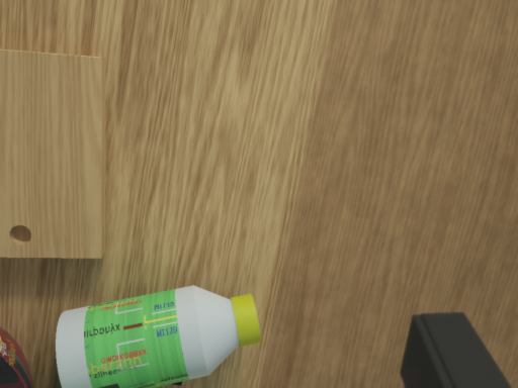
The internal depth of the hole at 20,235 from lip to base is 0.5 cm.
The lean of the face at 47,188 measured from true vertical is 90°.
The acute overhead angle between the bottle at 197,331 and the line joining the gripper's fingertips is 7°.
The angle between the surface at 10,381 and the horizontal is 0°.
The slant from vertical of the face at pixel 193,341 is 73°.
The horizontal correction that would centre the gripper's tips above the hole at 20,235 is 9.9 cm.
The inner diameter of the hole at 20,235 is 1.2 cm.
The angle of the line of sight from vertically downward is 16°.
